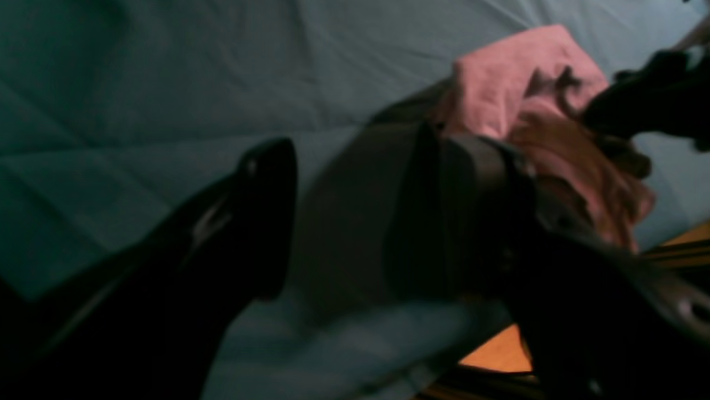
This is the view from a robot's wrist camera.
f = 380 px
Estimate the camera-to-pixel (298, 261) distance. 23.6cm.
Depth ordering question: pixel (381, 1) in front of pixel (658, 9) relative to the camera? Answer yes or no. Yes.
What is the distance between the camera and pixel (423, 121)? 29.7cm.
